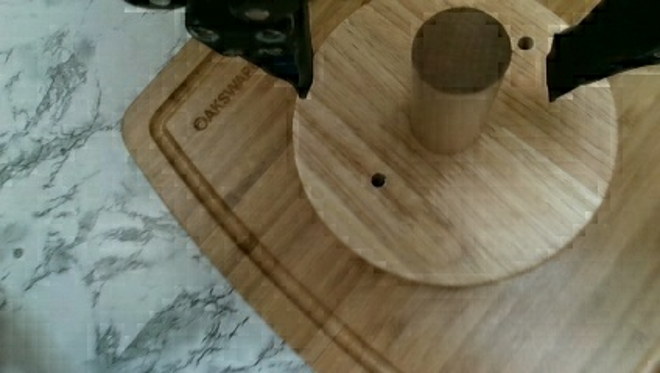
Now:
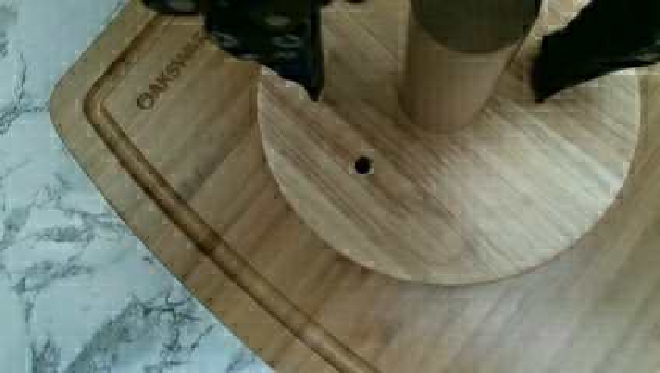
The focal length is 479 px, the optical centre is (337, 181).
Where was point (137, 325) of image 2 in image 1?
[185, 314]
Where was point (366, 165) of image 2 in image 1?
[381, 180]
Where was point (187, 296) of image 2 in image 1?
[228, 290]
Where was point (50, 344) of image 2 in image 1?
[111, 328]
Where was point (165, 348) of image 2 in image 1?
[207, 336]
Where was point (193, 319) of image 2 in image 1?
[232, 311]
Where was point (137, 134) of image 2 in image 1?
[193, 151]
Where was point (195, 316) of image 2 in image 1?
[234, 308]
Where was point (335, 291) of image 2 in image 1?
[353, 288]
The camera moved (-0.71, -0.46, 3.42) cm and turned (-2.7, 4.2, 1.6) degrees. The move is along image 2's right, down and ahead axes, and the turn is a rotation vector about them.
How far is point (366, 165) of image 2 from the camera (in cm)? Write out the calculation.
In image 1: (381, 180)
Lens distortion: small
Without the rotation = (381, 180) rotated by (2.7, -4.2, -1.6) degrees = (345, 157)
Parallax in x = 345 - 366 = -21 px
Pixels from centre = 345 - 337 = 8 px
Depth = (focal length * move right - pixels from centre * move ahead) / parallax = (479 * (-0.71) - 8 * 3.42) / (-21) = (-340.09 - 27.36) / (-21) = -367.45 / (-21) = 17.5 cm
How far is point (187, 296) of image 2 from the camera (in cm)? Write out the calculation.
In image 1: (228, 290)
Lens distortion: small
Without the rotation = (228, 290) rotated by (2.7, -4.2, -1.6) degrees = (194, 272)
Parallax in y = 272 - 296 = -24 px
Pixels from centre = 272 - 181 = 91 px
Depth = (focal length * move down - pixels from centre * move ahead) / parallax = (479 * (-0.46) - 91 * 3.42) / (-24) = (-220.34 - 311.22) / (-24) = -531.56 / (-24) = 22.1 cm
